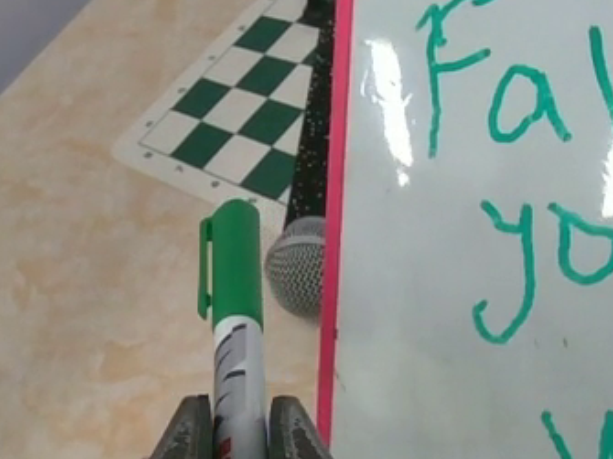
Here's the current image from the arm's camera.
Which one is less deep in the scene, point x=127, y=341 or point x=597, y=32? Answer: Point x=597, y=32.
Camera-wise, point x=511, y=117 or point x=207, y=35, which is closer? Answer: Point x=511, y=117.
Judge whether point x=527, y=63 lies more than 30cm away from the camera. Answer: No.
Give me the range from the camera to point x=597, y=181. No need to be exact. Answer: 23cm.
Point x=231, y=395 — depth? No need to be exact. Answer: 14cm.
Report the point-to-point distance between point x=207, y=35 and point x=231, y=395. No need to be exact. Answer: 56cm.
